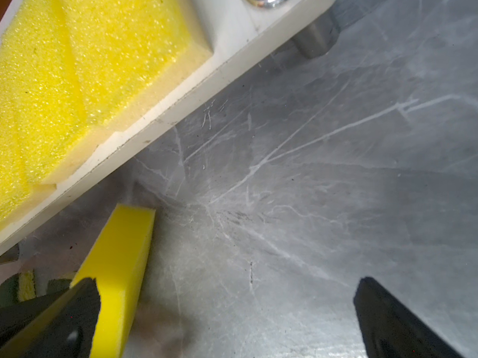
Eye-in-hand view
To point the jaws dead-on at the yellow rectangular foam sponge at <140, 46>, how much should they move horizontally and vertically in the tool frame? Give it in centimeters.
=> Shift 4 centimeters to the left and 7 centimeters up.
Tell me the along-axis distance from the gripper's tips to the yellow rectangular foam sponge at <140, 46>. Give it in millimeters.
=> About 55 millimeters, forward only.
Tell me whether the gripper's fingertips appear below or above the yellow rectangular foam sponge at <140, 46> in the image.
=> The gripper's fingertips appear below the yellow rectangular foam sponge at <140, 46> in the image.
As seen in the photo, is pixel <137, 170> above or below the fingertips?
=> Pixel <137, 170> appears above the fingertips in the photo.
